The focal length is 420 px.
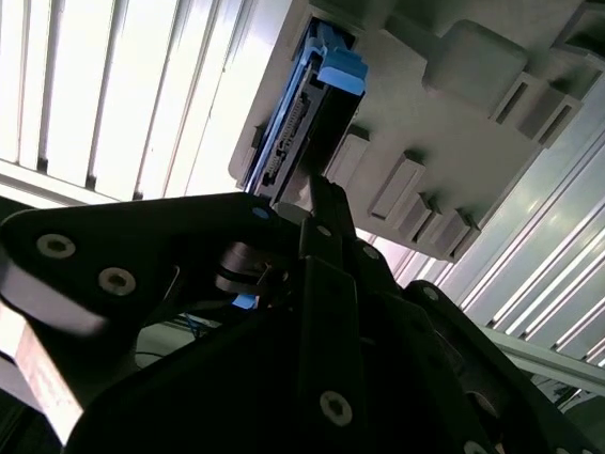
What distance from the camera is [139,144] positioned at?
32.9 cm

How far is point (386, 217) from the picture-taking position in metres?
0.34

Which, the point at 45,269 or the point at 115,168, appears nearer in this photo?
the point at 45,269

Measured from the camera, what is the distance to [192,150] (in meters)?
0.33

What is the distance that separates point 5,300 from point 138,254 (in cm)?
2.4

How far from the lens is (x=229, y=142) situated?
12.91 inches

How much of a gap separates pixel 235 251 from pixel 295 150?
0.07 meters

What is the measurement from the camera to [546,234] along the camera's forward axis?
1.204ft

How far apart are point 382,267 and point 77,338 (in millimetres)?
83

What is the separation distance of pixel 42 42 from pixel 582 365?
57.7 cm

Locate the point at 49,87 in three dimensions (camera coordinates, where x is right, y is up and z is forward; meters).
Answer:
(-0.187, 0.104, 0.306)

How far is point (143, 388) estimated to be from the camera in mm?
62

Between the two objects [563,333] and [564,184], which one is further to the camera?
[563,333]

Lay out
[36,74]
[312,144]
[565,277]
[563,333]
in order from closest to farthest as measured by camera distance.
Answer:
[312,144]
[36,74]
[565,277]
[563,333]

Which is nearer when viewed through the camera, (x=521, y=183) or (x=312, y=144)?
(x=312, y=144)

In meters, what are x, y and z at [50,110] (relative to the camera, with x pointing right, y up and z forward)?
(-0.192, 0.089, 0.316)

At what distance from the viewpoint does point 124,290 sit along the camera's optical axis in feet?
0.24

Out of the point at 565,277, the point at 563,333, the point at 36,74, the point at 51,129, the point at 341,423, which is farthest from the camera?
the point at 563,333

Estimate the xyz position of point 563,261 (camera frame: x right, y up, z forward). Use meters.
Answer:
(0.233, -0.031, 0.382)

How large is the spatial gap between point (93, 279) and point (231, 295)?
45 mm

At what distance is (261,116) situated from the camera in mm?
312

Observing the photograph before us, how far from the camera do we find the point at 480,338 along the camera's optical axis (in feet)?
0.37

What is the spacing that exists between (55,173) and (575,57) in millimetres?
388
